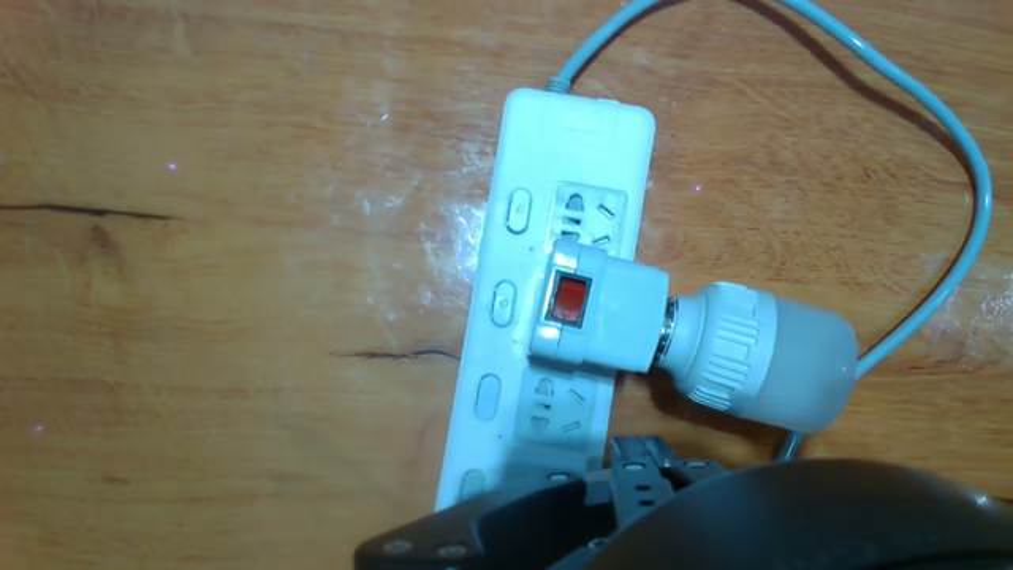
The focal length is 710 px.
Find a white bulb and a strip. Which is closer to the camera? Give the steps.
White bulb: pixel (777, 360), depth ≈ 25.4 cm
Strip: pixel (545, 174), depth ≈ 32.2 cm
Compare the depths: 25.4 < 32.2
Closer to the camera: white bulb
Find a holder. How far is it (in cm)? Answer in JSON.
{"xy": [594, 314], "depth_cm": 25.5}
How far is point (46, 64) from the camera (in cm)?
35.6
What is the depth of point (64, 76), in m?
0.356
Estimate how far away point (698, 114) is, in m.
0.357
